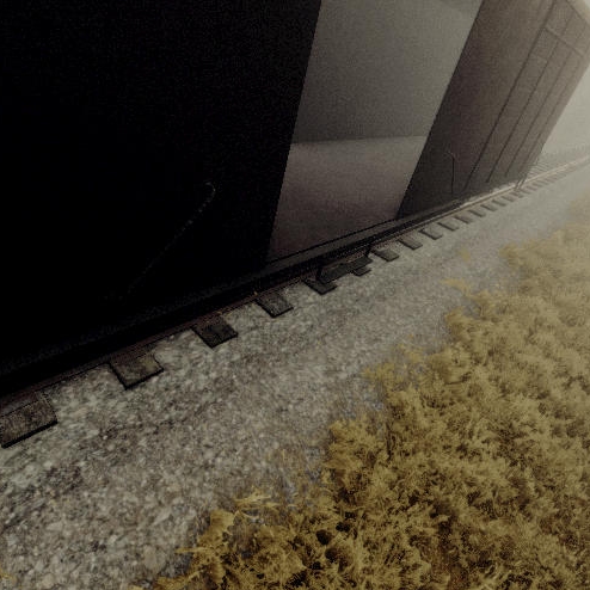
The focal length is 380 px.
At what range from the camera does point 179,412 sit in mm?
3957

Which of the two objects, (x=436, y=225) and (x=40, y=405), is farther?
(x=436, y=225)

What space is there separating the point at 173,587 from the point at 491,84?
7.00m

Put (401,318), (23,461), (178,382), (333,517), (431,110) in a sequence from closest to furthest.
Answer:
(23,461) < (333,517) < (178,382) < (401,318) < (431,110)

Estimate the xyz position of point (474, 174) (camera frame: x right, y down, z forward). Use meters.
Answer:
(3.55, -2.39, 7.46)

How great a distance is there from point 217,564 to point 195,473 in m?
0.74

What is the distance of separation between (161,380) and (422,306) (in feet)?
14.7

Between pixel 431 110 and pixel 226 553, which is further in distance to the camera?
pixel 431 110

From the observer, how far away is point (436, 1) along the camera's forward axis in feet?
29.4

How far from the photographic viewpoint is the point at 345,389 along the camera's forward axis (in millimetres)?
4809

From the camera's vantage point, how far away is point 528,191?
14427 millimetres

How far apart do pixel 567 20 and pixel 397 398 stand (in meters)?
7.30

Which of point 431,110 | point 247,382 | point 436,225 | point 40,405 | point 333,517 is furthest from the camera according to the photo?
point 431,110

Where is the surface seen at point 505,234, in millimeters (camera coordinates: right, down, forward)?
(5827, -1697, 10588)

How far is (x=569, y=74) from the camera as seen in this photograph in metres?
8.53

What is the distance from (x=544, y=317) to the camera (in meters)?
7.51

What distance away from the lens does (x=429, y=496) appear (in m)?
4.33

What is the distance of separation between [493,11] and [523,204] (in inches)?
404

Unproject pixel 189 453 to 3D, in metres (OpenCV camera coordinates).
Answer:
(-1.00, 1.48, 3.71)

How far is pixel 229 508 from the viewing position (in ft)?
11.5

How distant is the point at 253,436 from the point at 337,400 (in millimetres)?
1151

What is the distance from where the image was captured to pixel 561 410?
584 cm

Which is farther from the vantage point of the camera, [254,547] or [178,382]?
[178,382]
